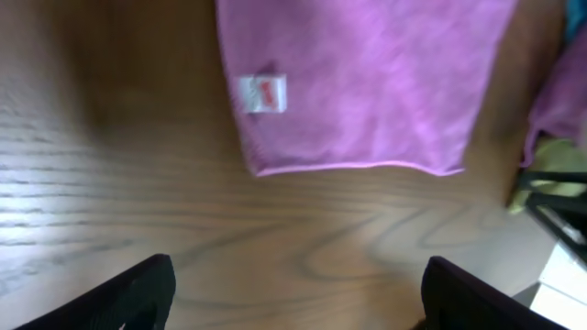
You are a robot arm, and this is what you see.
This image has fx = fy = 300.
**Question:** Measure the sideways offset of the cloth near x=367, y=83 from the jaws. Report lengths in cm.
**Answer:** Right by 5.4 centimetres.

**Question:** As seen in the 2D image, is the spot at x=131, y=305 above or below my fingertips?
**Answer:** Below.

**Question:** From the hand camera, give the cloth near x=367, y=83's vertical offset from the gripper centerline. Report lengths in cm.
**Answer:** Up by 2.9 centimetres.

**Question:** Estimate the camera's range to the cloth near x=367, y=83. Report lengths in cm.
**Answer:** 22.5 centimetres.

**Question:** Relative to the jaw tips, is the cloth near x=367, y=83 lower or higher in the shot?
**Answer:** Higher.

